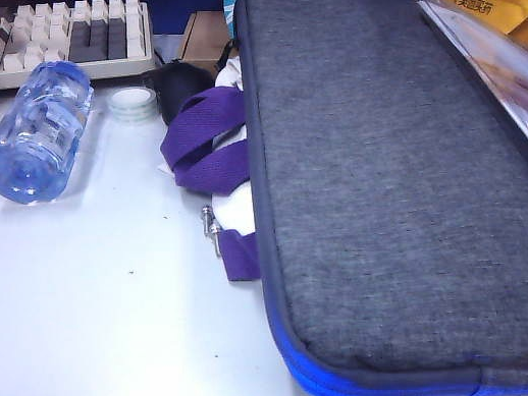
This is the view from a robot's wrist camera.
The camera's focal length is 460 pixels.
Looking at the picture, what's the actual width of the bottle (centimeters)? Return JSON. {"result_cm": 5.8}
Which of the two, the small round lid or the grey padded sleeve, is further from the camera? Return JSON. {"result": "small round lid"}
